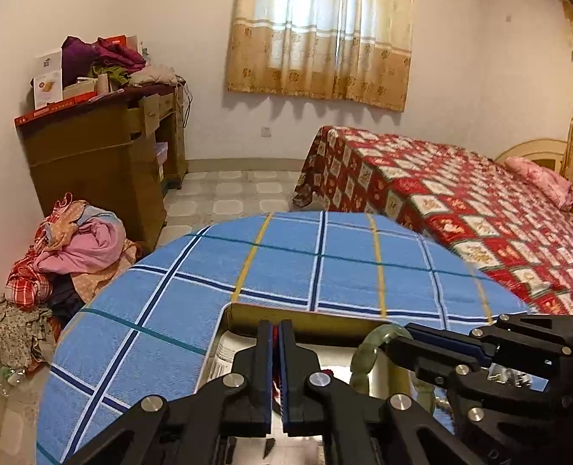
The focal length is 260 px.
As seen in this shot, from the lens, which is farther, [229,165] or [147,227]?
[229,165]

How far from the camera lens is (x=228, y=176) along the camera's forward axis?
2.07 m

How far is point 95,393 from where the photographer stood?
0.453ft

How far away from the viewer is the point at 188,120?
186.1cm

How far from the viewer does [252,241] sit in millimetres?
331

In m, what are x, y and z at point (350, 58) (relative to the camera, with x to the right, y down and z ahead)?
(0.510, -1.371, 1.687)

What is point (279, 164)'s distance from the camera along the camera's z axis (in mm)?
2220

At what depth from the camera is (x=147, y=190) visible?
1080 millimetres

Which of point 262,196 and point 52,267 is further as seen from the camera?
point 262,196

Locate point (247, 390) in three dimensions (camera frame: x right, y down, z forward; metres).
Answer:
(-0.012, 0.050, 0.072)

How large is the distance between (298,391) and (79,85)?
1312mm

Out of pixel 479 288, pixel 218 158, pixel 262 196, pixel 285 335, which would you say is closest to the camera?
pixel 285 335

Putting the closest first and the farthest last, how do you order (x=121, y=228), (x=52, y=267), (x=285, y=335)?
(x=285, y=335), (x=52, y=267), (x=121, y=228)

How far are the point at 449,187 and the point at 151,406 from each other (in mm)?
820

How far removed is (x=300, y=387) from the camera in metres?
0.07

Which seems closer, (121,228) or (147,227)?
(121,228)

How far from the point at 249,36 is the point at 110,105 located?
4.252 ft

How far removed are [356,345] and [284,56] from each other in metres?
2.01

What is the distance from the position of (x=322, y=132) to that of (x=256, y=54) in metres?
0.96

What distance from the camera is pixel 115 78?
2.998ft

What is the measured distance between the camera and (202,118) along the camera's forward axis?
1.88 meters

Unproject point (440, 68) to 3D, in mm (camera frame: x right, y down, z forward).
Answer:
(1422, -1554, 1759)

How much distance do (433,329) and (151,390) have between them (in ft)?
0.67
